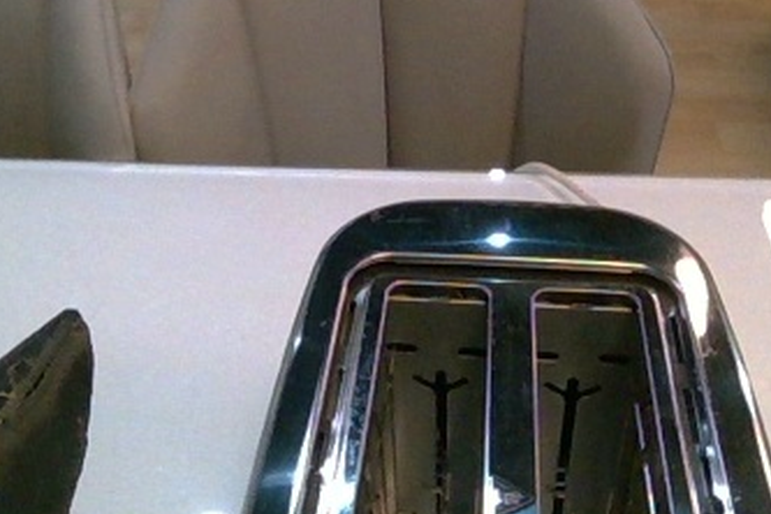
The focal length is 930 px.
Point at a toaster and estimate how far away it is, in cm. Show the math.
Position in the image: (510, 480)
Opposite edges: (262, 444), (765, 444)
Size in pixels = 765 - 262 = 503 px
Real size ~ 15.1 cm
Depth = focal length * real size / size in pixels = 930 * 15.1 / 503 = 27.9 cm
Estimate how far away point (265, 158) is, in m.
0.907
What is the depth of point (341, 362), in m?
0.313
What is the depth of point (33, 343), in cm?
9.0
